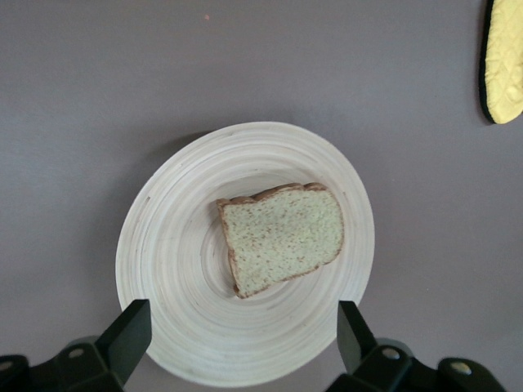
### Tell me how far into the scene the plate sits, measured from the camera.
337 mm

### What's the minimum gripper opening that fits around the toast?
139 mm

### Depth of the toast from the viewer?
360 mm

